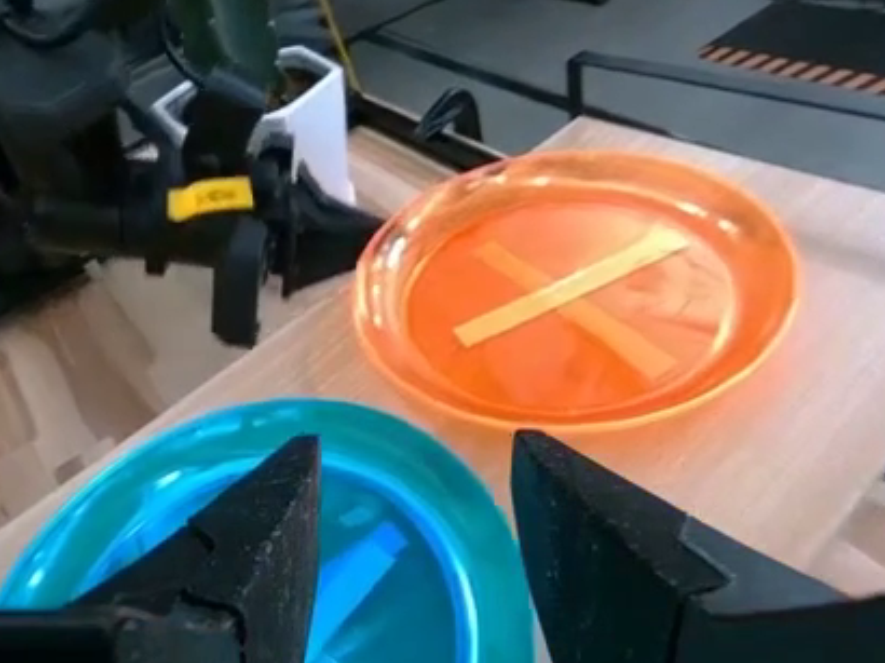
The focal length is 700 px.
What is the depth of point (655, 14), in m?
2.819
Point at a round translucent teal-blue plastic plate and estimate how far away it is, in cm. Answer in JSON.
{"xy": [417, 653], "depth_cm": 17.0}
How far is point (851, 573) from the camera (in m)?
0.317
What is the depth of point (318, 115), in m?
0.501
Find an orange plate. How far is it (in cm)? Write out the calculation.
Location: (577, 288)
Edges: (355, 290), (795, 290)
Apparent size = 795 - 355 = 440 px
Actual size ≈ 15.4 cm
Depth = focal length · actual size / apparent size = 700 · 15.4 / 440 = 24.5 cm
